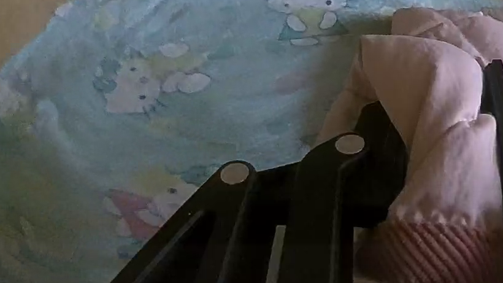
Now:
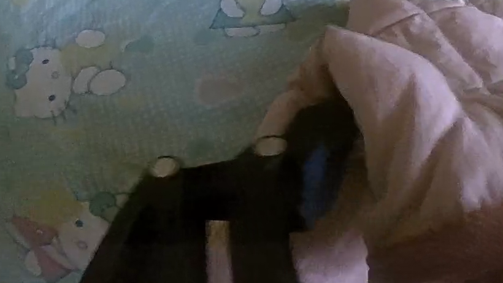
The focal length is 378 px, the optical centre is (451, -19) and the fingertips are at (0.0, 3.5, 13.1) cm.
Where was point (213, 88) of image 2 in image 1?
[286, 84]
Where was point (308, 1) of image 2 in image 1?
[358, 17]
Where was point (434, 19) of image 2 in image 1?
[458, 26]
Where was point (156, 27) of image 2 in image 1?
[232, 40]
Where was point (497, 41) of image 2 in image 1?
out of view
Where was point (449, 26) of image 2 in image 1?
[469, 30]
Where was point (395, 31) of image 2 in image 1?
[429, 35]
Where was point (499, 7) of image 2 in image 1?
out of view
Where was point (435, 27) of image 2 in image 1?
[459, 32]
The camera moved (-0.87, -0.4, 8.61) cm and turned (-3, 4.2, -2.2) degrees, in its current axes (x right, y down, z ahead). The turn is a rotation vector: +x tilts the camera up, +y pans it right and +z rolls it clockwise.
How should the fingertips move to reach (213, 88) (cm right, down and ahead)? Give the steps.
Same point in image 1: (286, 84)
Lens distortion: too large to triangulate
Depth by eye: about 22.7 cm
Right of the camera: about -17.3 cm
Down from the camera: about 7.8 cm
Offset = (right, down, depth) - fingertips = (-17.3, 7.8, 22.7) - (0.0, 3.5, 13.1) = (-17.3, 4.3, 9.6) cm
Would closing now pinch that exact spot? no
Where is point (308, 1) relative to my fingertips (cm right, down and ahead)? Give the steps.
Same point in image 1: (358, 17)
Lens distortion: too large to triangulate
Depth by eye: about 31.9 cm
Right of the camera: about -12.7 cm
Down from the camera: about 1.8 cm
Offset = (right, down, depth) - fingertips = (-12.7, 1.8, 31.9) - (0.0, 3.5, 13.1) = (-12.7, -1.7, 18.8) cm
Would closing now pinch that exact spot? no
